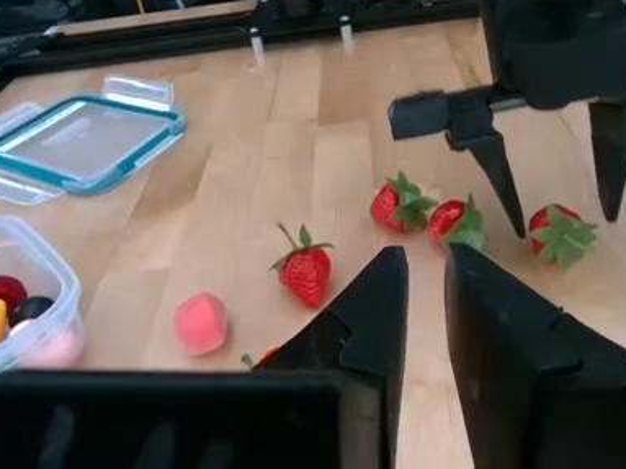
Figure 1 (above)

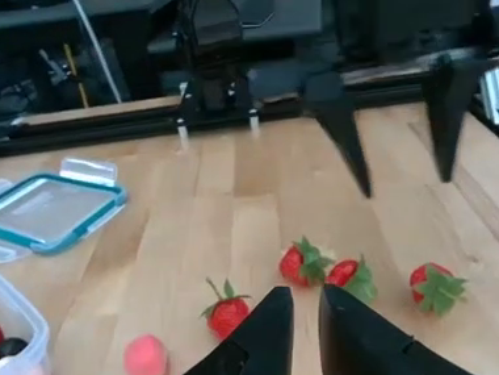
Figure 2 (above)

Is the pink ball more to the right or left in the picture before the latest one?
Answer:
Left
